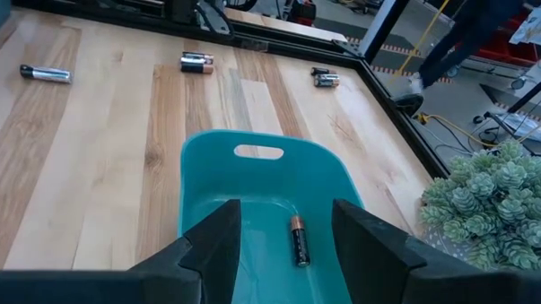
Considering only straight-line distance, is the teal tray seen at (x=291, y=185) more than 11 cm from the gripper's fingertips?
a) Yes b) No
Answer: a)
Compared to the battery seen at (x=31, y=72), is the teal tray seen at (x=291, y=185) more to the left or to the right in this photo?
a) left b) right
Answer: b)
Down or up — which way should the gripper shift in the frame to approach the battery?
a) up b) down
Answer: a)
